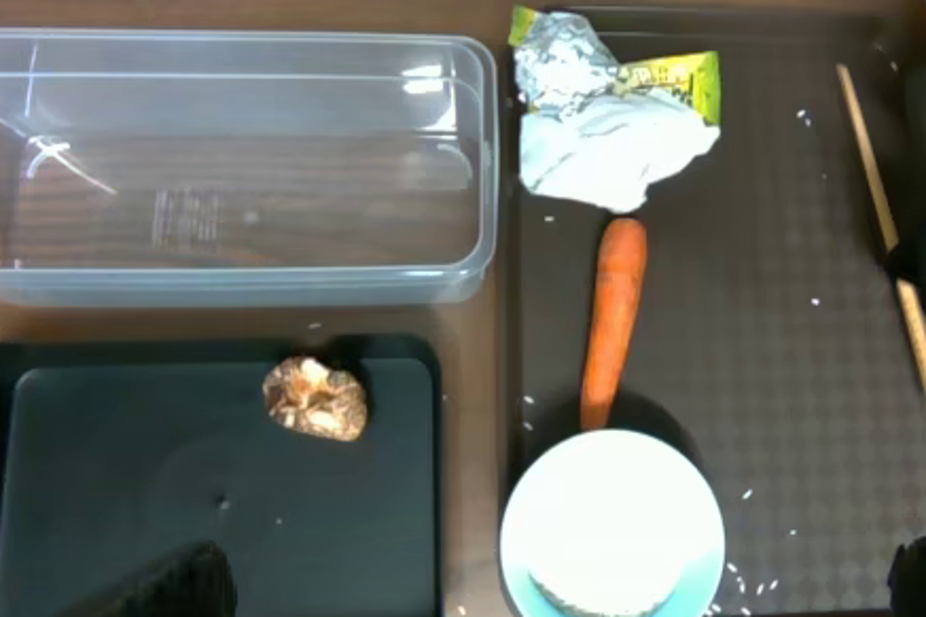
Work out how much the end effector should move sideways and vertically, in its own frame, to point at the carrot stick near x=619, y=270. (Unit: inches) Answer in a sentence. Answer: It's 1.2 in to the right and 3.0 in down in the gripper's frame.
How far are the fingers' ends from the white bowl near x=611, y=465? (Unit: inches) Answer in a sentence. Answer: The Euclidean distance from the gripper fingertips to the white bowl near x=611, y=465 is 11.5 in.
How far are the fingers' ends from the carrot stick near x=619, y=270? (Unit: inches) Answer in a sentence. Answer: The Euclidean distance from the gripper fingertips to the carrot stick near x=619, y=270 is 13.0 in.
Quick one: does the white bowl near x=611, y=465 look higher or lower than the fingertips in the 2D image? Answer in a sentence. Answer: In the 2D image, the white bowl near x=611, y=465 appears higher than the fingertips.
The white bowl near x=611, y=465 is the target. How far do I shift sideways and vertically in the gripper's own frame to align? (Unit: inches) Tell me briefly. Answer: You'd move 1.0 in to the right and 6.4 in down.
